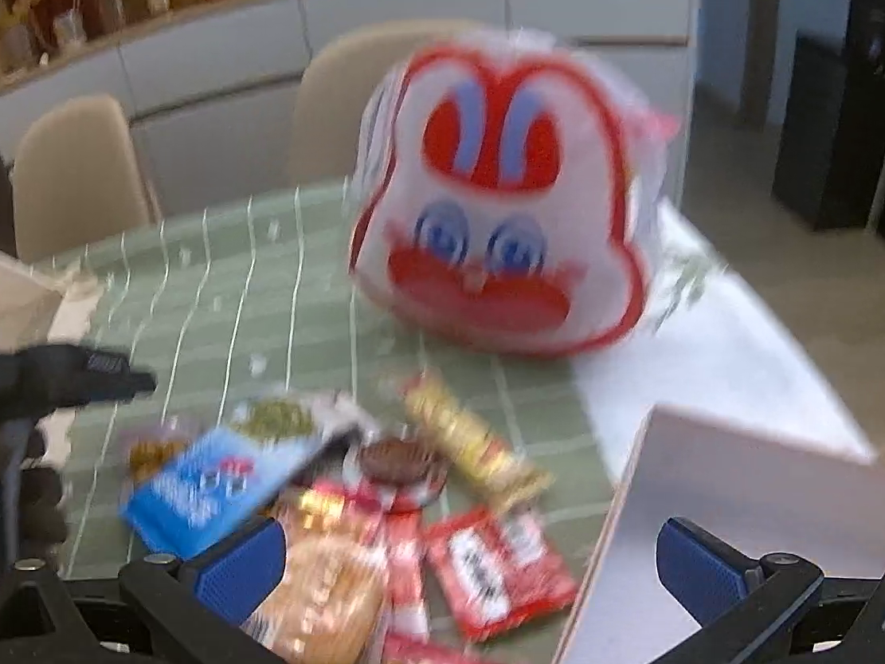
Prompt: If this photo were rotated a full 360 degrees, would the long yellow packet seen at column 474, row 445 end up to the left or right of the blue packet seen at column 207, row 489?
Response: right

Prompt: Which half of the picture (left or right) would you mask so that the part of the open pink box seen at column 773, row 481 disappears?
Response: right

Prompt: Which way must the camera pan, right or left, for the blue packet seen at column 207, row 489 to leave the frame without ever passing the middle?
Response: right

Prompt: If the image were rotated 180 degrees, which side would the open pink box seen at column 773, row 481 be on, left or right?
Response: left

